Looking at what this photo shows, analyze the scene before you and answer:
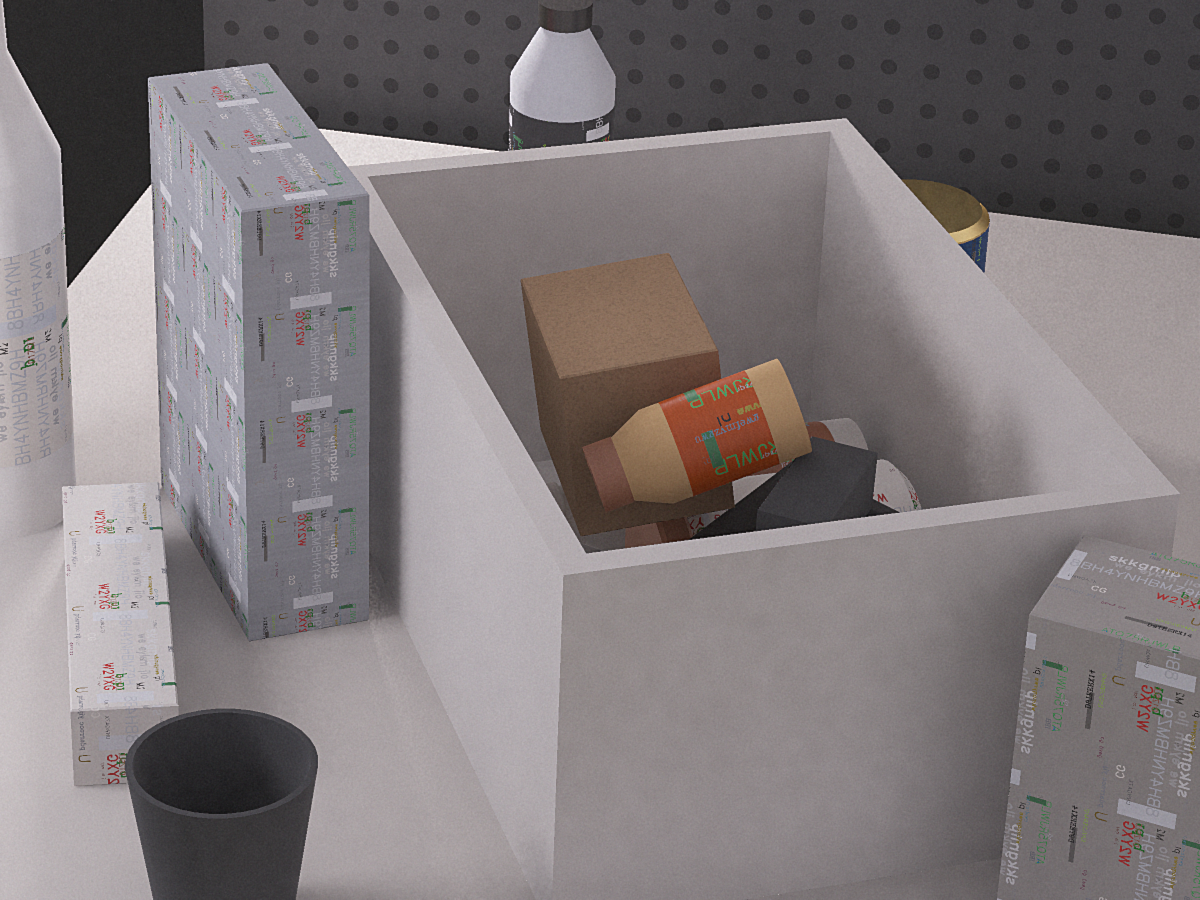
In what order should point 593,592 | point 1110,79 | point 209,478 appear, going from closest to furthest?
1. point 593,592
2. point 209,478
3. point 1110,79

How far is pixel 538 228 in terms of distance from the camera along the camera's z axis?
1664mm

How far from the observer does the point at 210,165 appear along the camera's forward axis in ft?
4.958

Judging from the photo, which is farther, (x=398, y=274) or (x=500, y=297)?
(x=500, y=297)

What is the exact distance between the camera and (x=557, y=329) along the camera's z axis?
1.530 m

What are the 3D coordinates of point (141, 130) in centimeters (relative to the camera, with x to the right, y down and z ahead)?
(-37.5, -26.1, 280.8)

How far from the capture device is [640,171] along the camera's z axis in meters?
1.666

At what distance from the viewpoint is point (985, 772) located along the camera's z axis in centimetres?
142.8

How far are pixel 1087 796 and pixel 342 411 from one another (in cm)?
39.1

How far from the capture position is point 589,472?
151.0 centimetres

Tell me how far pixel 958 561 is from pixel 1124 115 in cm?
69.0

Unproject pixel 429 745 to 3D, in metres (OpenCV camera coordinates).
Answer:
(-0.075, 0.130, 1.512)

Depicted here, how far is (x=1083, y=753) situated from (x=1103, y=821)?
3.1cm

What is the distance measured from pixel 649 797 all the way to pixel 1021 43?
74.9 cm

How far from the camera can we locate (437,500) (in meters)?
1.504

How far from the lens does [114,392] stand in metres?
1.783

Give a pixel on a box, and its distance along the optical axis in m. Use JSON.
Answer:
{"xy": [116, 624], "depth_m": 1.515}
